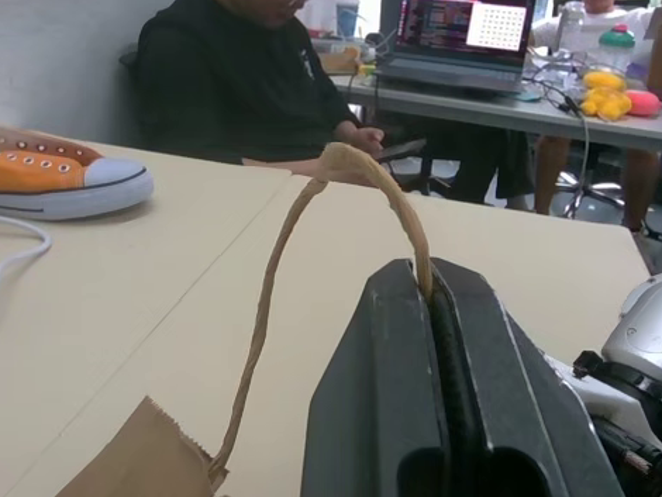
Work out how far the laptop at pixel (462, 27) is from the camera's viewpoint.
Approx. 125.4 centimetres.

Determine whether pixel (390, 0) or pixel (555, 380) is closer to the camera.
Pixel (555, 380).

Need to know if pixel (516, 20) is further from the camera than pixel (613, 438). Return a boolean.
True

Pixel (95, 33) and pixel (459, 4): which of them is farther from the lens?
Pixel (459, 4).

